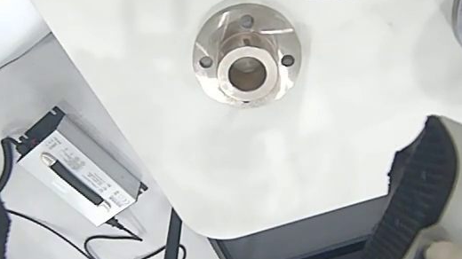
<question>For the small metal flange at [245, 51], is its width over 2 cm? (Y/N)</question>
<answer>Y</answer>
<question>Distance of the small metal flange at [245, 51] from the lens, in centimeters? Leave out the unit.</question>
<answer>20.1</answer>
